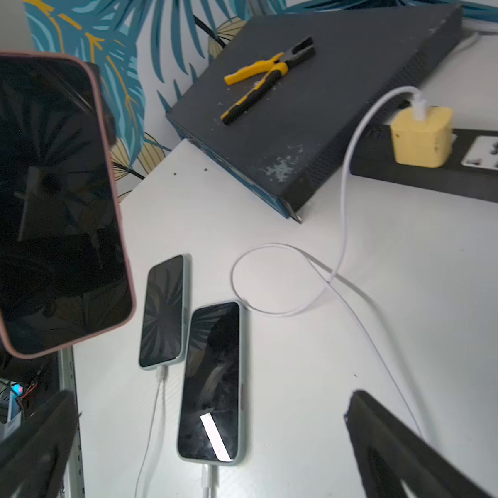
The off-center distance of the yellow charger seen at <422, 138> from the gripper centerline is 188 mm right.
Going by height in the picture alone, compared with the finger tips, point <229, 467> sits lower.
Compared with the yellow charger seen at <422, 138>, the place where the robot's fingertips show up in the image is lower.
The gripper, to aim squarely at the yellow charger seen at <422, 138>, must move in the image up.
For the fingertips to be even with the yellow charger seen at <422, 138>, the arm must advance 202 mm.
